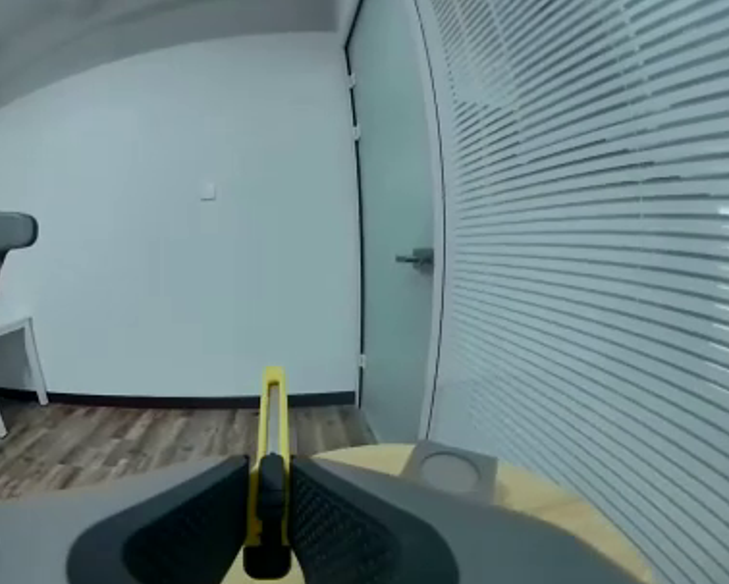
Query: Is the box @ (448, 469) at a shallower depth than the spot at (488, 363)?
A) No
B) Yes
Result: B) Yes
Query: What is the depth value of the spot at (261, 265)?
A) 1.66 m
B) 0.49 m
C) 0.90 m
D) 3.05 m
Result: A) 1.66 m
Query: i need the depth for the spot at (247, 259)
A) 1.63 m
B) 0.87 m
Result: A) 1.63 m
